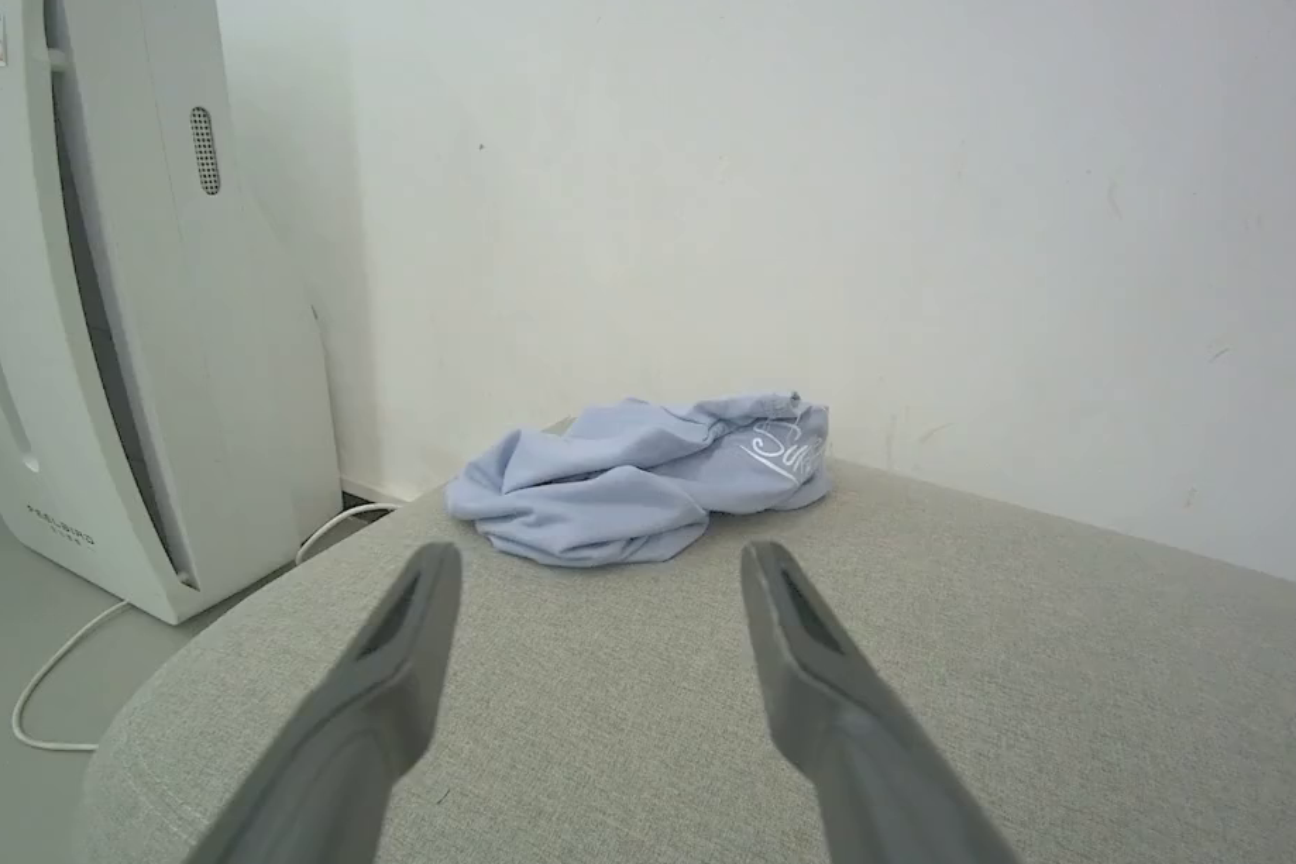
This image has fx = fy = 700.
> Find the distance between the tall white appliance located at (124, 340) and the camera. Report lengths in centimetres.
~72.5 cm
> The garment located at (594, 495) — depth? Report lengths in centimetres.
~38.6 cm
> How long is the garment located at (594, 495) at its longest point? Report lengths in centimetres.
~23.7 cm
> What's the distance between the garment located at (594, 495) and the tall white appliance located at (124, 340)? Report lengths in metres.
~0.628 m
